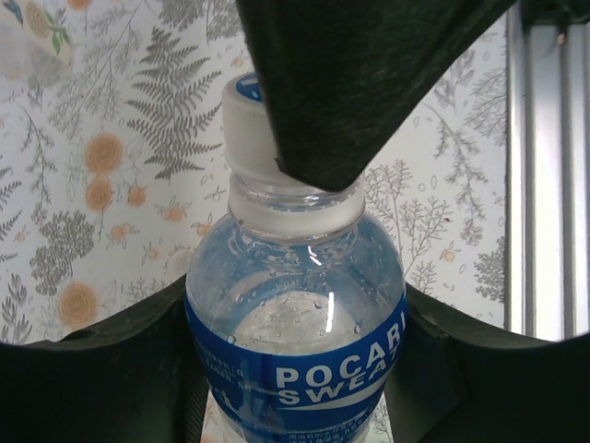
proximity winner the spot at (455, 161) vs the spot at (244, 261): the spot at (244, 261)
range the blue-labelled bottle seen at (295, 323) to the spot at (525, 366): 4.3cm
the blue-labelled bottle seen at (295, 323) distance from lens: 7.9cm
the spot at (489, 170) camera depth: 30.6cm
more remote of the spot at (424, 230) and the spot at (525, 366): the spot at (424, 230)
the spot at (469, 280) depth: 29.9cm
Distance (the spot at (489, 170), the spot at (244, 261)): 29.0cm
